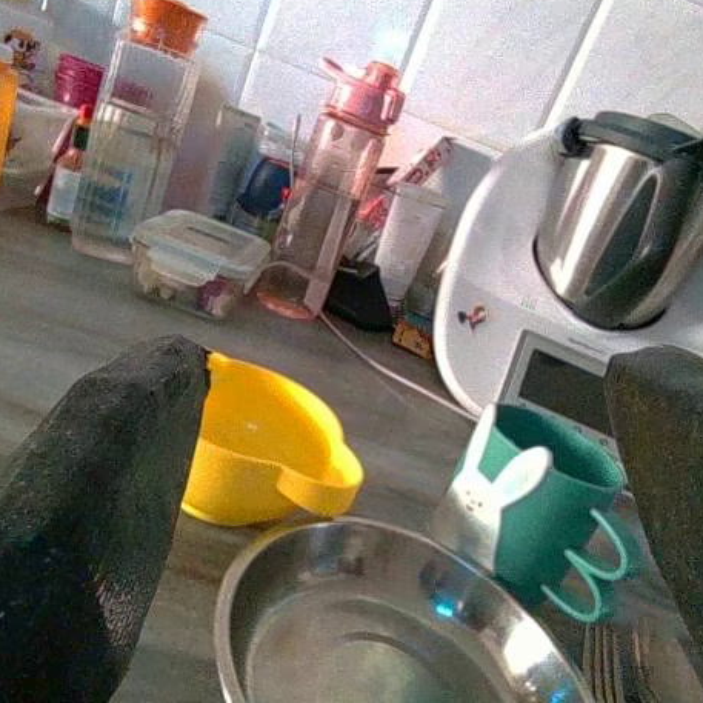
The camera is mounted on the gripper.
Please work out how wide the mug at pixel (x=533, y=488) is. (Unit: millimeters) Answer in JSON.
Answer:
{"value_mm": 95}
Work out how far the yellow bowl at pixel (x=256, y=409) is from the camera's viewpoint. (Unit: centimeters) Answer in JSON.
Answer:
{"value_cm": 36.1}
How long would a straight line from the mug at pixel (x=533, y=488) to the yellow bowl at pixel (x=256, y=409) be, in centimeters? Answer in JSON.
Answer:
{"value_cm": 15.8}
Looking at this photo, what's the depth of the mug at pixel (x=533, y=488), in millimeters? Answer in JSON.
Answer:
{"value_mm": 302}
